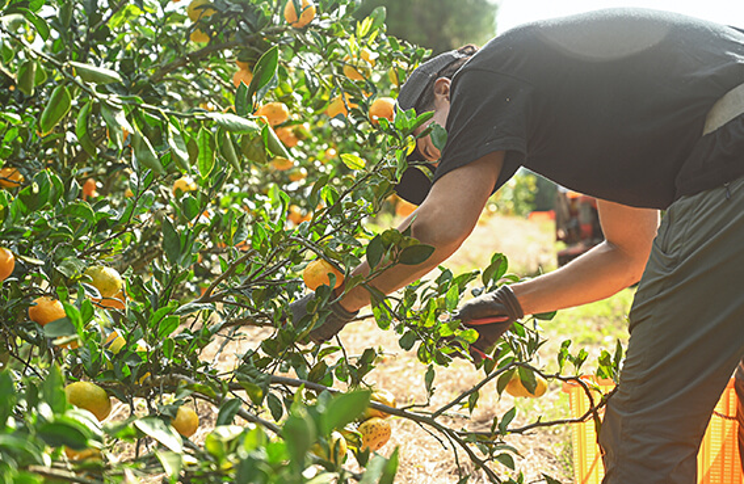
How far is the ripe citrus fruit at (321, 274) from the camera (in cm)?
123.9
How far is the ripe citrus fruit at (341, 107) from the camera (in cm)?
179.6
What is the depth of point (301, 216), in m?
2.544
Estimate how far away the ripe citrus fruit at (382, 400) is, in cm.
130.7
